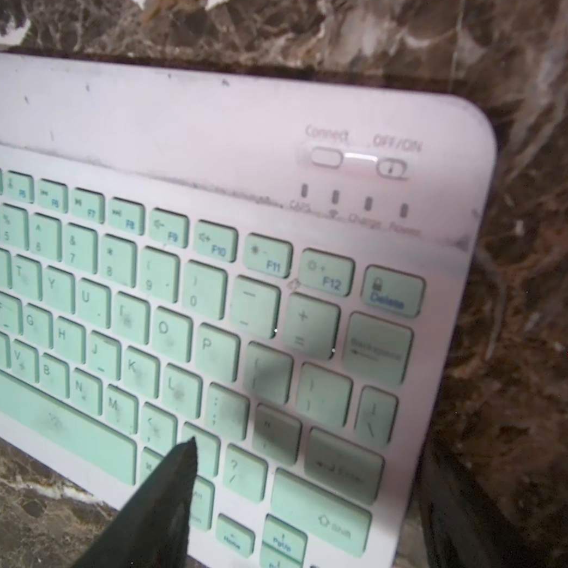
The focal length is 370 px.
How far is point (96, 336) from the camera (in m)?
0.123
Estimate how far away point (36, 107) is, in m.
0.119
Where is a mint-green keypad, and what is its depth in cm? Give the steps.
Location: (256, 296)
Opposite edges: (249, 332), (259, 282)
Apparent size = sqrt((259 - 249)^2 + (332 - 282)^2) = 51 px
Actual size ≈ 1.3 cm
Distance from the camera = focal length * actual size / apparent size = 370 * 1.3 / 51 = 9.4 cm
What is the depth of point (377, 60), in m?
0.084
